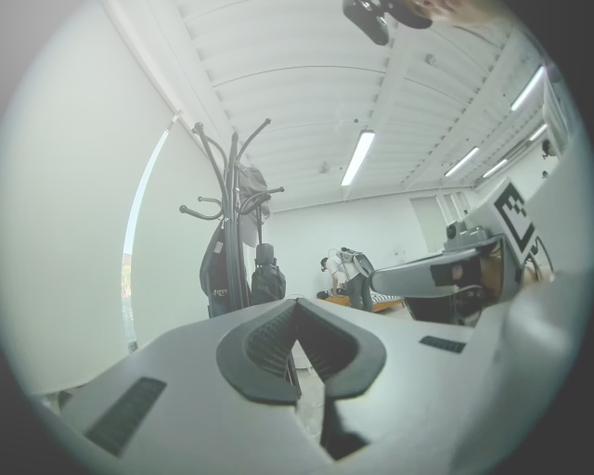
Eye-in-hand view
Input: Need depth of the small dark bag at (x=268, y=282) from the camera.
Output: 0.27 m
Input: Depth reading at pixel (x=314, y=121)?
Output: 1.46 m
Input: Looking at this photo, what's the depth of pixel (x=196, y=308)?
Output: 0.89 m
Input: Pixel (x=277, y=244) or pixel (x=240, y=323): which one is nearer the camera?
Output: pixel (x=240, y=323)
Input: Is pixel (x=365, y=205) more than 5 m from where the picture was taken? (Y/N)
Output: N
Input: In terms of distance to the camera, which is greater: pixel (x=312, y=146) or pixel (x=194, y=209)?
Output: pixel (x=312, y=146)
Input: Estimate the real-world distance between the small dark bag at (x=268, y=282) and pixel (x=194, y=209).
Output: 1.23 m
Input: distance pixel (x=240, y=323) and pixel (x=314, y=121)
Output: 2.05 m
